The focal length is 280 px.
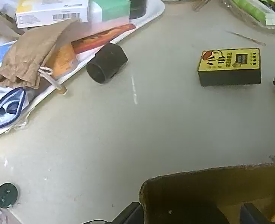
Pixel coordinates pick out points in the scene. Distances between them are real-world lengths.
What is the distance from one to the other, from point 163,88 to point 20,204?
0.797 ft

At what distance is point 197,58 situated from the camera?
44.3cm

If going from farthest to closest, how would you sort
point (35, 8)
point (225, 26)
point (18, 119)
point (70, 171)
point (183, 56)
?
1. point (225, 26)
2. point (183, 56)
3. point (35, 8)
4. point (18, 119)
5. point (70, 171)

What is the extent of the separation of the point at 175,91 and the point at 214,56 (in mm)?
77

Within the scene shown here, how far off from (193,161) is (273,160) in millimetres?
100

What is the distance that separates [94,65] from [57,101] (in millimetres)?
72

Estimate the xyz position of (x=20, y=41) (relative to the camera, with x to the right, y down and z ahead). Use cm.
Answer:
(-16.7, -10.1, 36.3)

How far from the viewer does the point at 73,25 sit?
0.426 m

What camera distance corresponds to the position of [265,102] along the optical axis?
37.1 cm

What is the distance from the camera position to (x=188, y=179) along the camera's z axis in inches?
8.51

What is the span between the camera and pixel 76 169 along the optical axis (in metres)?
0.313

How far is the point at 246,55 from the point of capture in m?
0.370

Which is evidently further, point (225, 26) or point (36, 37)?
point (225, 26)

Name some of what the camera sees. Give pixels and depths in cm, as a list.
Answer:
- yellow-faced box [229,67]: 36.2 cm
- table [119,139]: 34.0 cm
- small black cylinder [107,65]: 38.5 cm

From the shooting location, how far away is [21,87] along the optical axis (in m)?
0.317

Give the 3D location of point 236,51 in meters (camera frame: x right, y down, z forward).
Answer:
(0.140, -0.091, 0.386)

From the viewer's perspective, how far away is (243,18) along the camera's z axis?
521 millimetres

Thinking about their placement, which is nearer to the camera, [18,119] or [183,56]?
[18,119]
